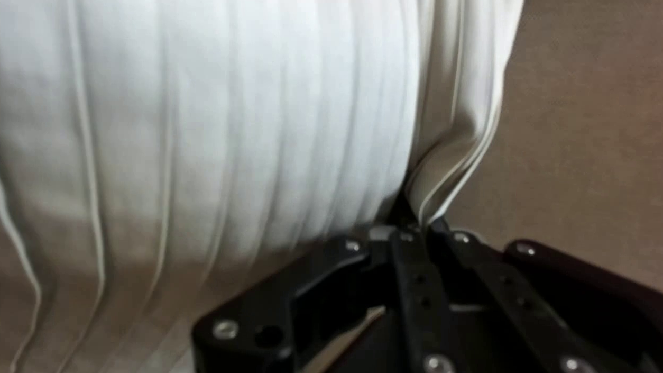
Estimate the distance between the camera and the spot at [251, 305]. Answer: 9.4 cm
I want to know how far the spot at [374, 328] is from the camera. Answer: 9.0 cm
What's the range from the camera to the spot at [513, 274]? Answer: 10.0 cm
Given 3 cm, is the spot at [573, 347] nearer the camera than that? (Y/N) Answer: N
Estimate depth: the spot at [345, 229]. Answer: 14.0 cm
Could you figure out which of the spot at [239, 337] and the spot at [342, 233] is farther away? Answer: the spot at [342, 233]
